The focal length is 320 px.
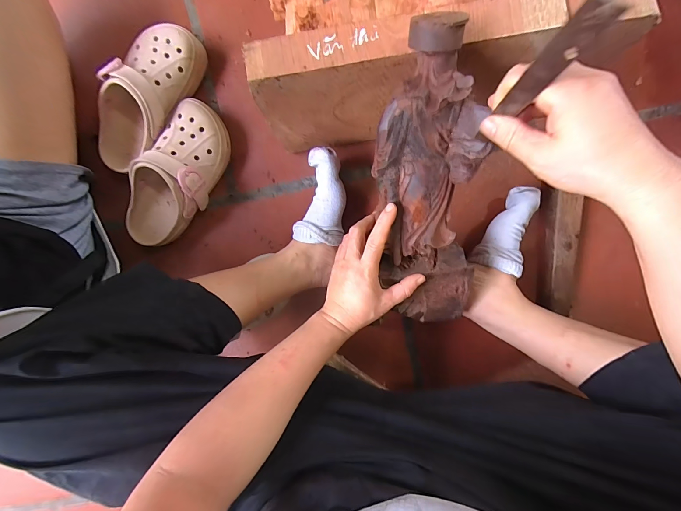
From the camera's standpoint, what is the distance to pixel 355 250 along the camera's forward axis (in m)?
0.375

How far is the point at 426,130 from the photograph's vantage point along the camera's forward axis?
310mm

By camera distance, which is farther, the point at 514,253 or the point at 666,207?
the point at 514,253

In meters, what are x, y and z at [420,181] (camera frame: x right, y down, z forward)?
(0.087, -0.080, 0.344)

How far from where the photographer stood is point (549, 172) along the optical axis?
23.4cm

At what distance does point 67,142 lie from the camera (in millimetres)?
487

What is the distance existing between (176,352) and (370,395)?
23.0 cm

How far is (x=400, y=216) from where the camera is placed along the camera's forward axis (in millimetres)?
371

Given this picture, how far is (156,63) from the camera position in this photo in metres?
0.478

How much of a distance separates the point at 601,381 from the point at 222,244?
57.9cm

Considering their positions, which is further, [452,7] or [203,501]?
[452,7]

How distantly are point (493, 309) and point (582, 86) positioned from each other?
1.051 ft

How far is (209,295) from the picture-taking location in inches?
16.15

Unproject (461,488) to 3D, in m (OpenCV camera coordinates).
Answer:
(0.110, 0.212, 0.287)

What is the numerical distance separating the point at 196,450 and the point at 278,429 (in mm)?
81

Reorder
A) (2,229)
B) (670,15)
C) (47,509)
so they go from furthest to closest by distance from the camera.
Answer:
(47,509) → (670,15) → (2,229)

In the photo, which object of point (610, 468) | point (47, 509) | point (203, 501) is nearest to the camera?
point (203, 501)

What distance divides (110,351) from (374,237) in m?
0.291

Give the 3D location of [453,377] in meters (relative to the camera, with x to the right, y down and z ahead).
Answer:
(0.208, 0.226, 0.584)

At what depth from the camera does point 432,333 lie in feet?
1.973

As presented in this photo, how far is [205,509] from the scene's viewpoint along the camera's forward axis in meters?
0.243

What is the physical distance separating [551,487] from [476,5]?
46.4 cm

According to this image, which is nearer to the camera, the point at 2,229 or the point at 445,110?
the point at 445,110
